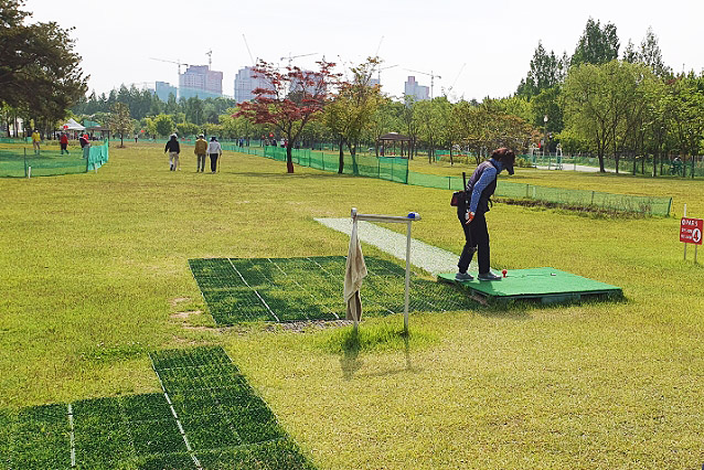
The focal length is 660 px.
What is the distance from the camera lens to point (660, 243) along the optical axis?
1354 cm

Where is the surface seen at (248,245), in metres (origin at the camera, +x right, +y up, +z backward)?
(-1.79, -0.18, -11.48)

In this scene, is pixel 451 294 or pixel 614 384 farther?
pixel 451 294

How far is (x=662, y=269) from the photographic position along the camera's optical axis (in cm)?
1052

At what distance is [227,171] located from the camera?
33.2 meters

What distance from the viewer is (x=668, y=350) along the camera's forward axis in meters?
6.25

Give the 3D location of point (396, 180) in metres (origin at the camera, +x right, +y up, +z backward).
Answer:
(2.05, 2.51, -30.41)

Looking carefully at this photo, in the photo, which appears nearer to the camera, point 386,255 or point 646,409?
point 646,409

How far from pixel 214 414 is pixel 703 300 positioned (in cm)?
660

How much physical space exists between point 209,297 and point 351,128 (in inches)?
1124

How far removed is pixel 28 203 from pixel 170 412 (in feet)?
46.3

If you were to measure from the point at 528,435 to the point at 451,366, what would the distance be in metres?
1.35

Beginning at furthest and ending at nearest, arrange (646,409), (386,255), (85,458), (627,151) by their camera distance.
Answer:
(627,151) → (386,255) → (646,409) → (85,458)

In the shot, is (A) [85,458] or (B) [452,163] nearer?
(A) [85,458]

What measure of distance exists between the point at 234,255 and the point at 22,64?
3691cm

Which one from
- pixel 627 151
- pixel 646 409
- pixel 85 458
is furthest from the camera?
pixel 627 151

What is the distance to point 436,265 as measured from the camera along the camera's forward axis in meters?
10.3

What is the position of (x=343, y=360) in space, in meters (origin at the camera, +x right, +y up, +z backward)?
(-0.07, -1.10, -5.83)

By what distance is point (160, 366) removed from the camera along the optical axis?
5512 millimetres

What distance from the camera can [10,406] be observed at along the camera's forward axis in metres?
4.61

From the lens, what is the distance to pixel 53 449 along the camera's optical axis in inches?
157

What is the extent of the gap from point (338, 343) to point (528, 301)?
280 cm

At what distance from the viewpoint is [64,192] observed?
19.7 metres
